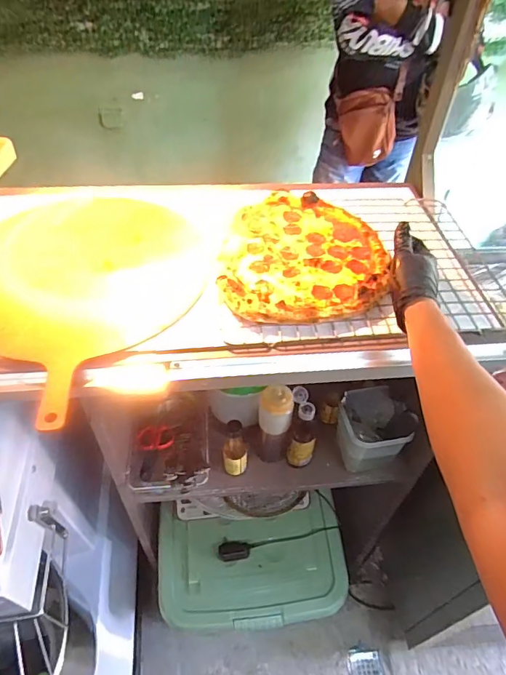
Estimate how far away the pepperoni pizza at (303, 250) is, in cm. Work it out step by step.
Endpoints: (218, 257), (390, 257)
True size ≈ 27.3 cm
Apparent size = 390 − 218 = 172 px
Focal length ≈ 440 px
Depth = focal length × true size ÷ apparent size = 440 × 27.3 ÷ 172 = 69.8 cm
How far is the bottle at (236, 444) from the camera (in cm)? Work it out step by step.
Endpoints: (235, 420), (235, 476)
True size ≈ 11.6 cm
Apparent size = 476 − 420 = 56 px
Depth = focal length × true size ÷ apparent size = 440 × 11.6 ÷ 56 = 91.1 cm
